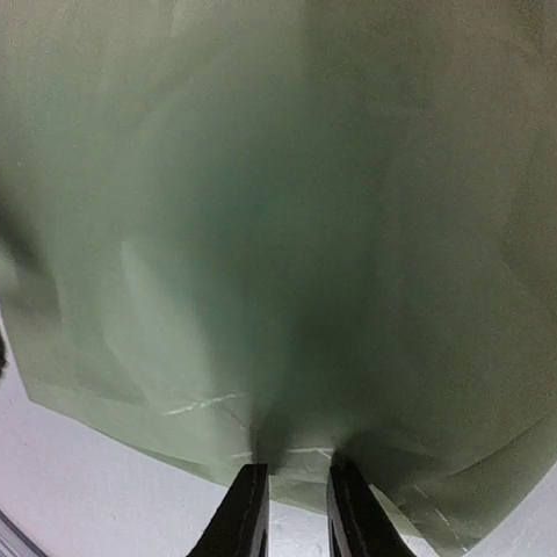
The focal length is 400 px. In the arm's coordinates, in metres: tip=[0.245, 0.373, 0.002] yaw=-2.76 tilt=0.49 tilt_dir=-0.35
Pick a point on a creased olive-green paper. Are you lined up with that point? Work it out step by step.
Creased olive-green paper: at (296, 229)
Going straight down, the gripper lands at: (311, 469)
Offset right in the picture ≈ -0.002 m
Offset up in the picture ≈ 0.062 m
Picture right, in the arm's axes = (cos(yaw), sin(yaw)) = (cos(-2.76), sin(-2.76)) = (-0.928, -0.372)
Picture up, in the arm's axes = (-sin(yaw), cos(yaw)) = (0.372, -0.928)
Move = offset right × picture right + offset up × picture up = -0.002 × (-0.928, -0.372) + 0.062 × (0.372, -0.928) = (0.025, -0.057) m
Target = tip + move = (0.245, 0.373) + (0.025, -0.057) = (0.270, 0.316) m
Distance to move = √(0.025² + (-0.057)²) = 0.062 m
Lined up (within 0.02 m)? 0.062 ≥ 0.02, so no
